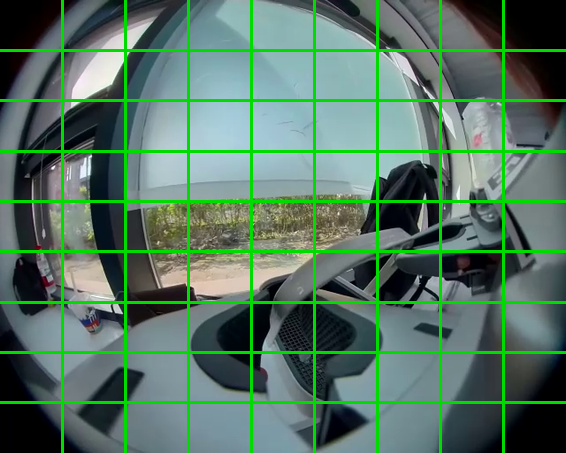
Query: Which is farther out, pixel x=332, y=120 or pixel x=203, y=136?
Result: pixel x=332, y=120
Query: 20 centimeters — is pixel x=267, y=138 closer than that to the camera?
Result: no
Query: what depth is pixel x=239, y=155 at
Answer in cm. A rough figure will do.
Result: 32 centimeters
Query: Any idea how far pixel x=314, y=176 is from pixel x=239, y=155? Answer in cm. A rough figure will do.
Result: 23 centimeters
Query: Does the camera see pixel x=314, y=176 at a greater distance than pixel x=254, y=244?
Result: no
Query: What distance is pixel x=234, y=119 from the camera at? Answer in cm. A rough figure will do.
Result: 30 centimeters
